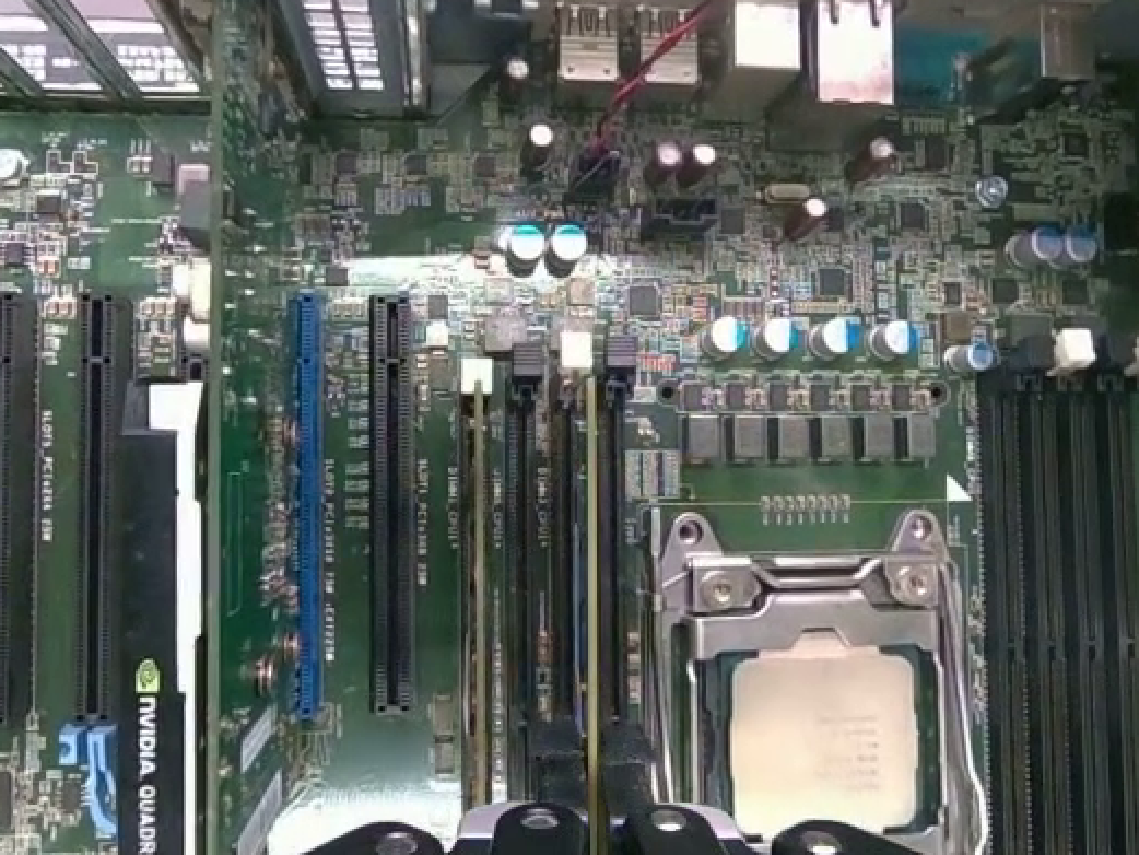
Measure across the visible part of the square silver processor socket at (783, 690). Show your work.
Actual size ≈ 7.5 cm
Edges: (650, 692), (967, 689)
Apparent size = √((967 - 650)² + (692 - 689)²) = 317 px
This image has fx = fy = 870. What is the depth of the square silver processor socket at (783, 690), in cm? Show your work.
Depth = focal length × actual size / apparent size = 870 × 7.5 / 317 = 20.6 cm
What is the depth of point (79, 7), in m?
0.152
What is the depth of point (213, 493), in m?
0.122
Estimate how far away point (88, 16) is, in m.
0.155
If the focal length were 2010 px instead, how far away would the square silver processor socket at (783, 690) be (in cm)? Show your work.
Depth = focal length × actual size / apparent size = 2010 × 7.5 / 317 = 47.6 cm
